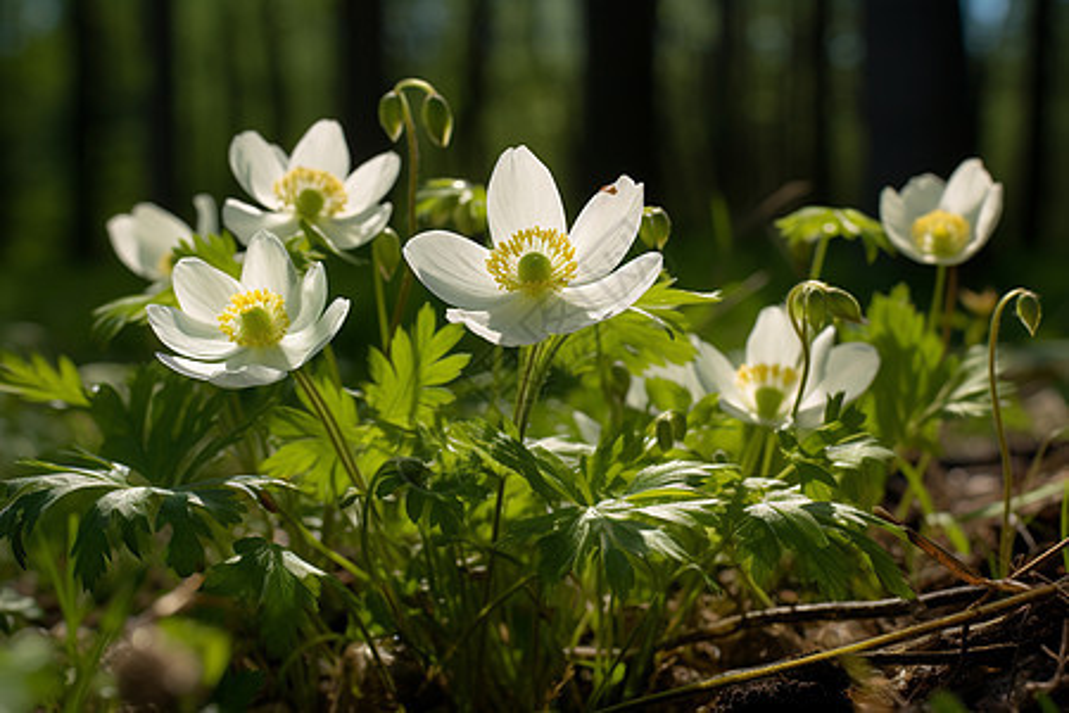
The yellow flower center at (x=533, y=262) — depth, in metres? Just the number. -> 0.374
What distance is point (x=500, y=448) from the camera at, in metres? Just the number. -> 0.358
The green leaf at (x=637, y=333) and the small plant sprout at (x=996, y=407): distance, in metres? Just the number. -> 0.094
